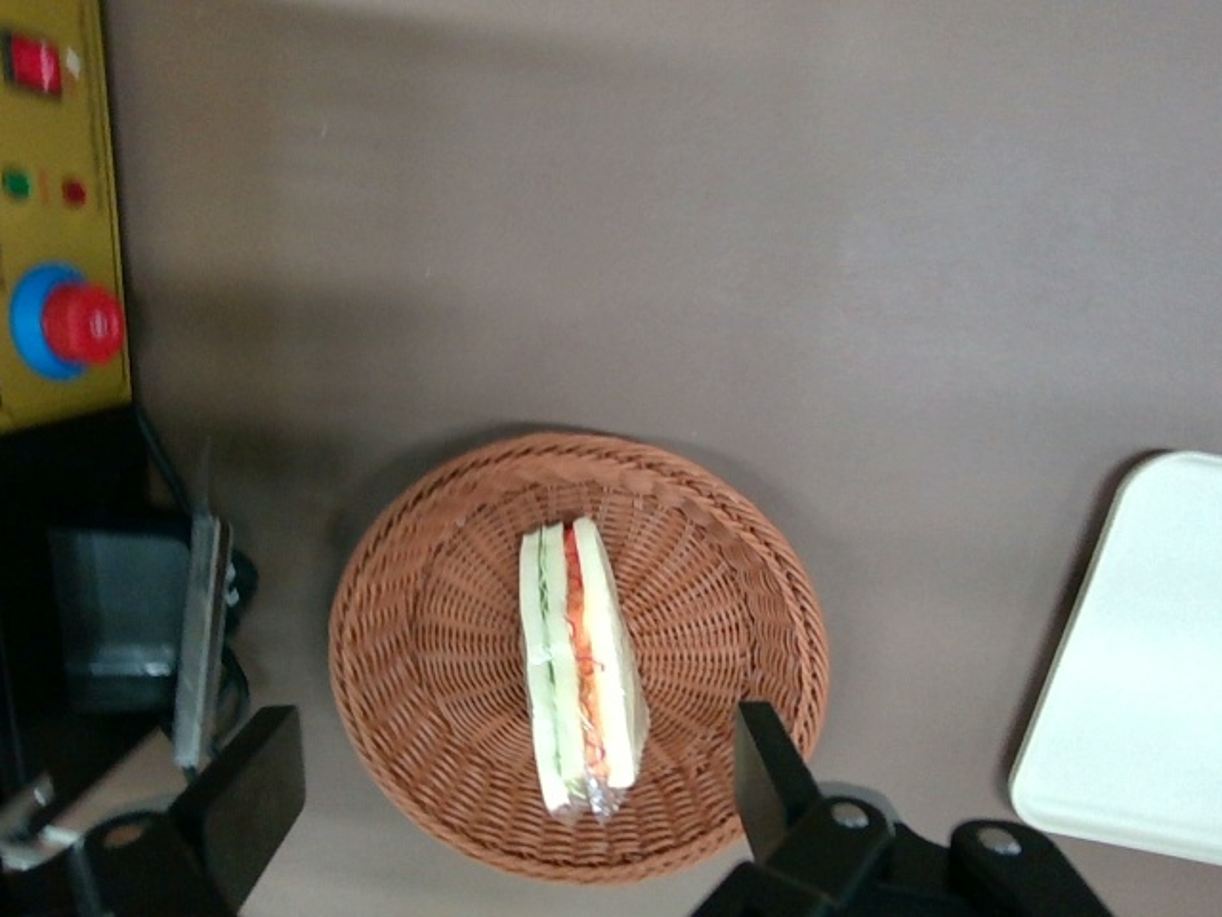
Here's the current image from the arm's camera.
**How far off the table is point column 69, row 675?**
approx. 8.1 cm

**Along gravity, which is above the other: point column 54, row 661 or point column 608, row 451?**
point column 54, row 661

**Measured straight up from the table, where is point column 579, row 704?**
approx. 10.6 cm

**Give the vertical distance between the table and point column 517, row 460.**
approx. 5.9 cm

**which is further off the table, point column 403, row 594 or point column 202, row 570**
point column 202, row 570

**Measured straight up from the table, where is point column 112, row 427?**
approx. 3.2 cm

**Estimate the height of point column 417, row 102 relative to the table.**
approx. 0.0 cm

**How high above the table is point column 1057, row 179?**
approx. 0.0 cm

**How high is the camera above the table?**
approx. 43.9 cm

